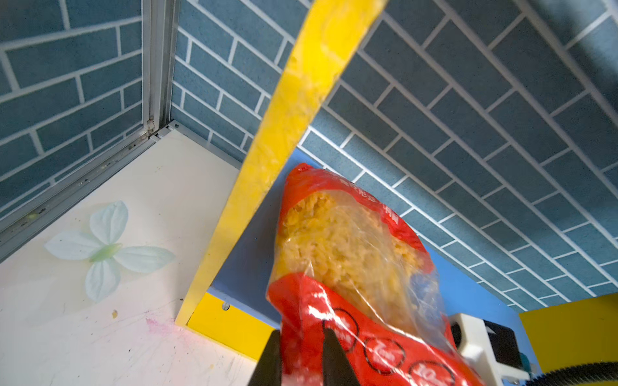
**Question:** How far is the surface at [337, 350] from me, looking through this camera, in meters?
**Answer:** Maybe 0.074 m.

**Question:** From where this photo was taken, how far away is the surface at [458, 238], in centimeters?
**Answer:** The camera is 46.4 cm from the surface at [458, 238].

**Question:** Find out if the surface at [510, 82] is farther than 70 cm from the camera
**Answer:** no

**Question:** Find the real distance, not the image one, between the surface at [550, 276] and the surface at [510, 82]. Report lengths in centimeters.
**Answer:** I get 43.8 cm.

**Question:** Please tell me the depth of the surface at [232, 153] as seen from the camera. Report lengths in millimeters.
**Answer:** That's 456 mm.

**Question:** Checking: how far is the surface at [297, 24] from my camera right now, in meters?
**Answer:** Looks like 0.301 m.

